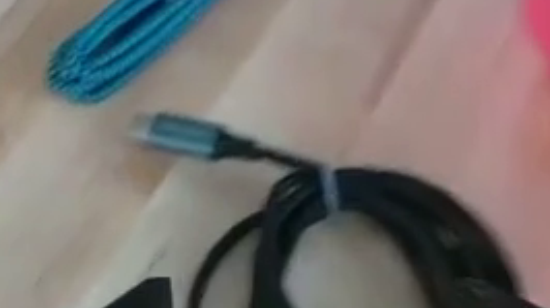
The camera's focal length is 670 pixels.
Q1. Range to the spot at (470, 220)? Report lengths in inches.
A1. 8.1 in

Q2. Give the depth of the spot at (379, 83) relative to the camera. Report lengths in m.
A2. 0.236 m

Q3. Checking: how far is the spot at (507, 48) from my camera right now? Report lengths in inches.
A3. 10.0 in

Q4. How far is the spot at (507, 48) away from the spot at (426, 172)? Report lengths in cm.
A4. 6.5 cm

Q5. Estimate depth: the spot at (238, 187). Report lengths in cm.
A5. 20.9 cm

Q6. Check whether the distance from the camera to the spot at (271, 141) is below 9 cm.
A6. no

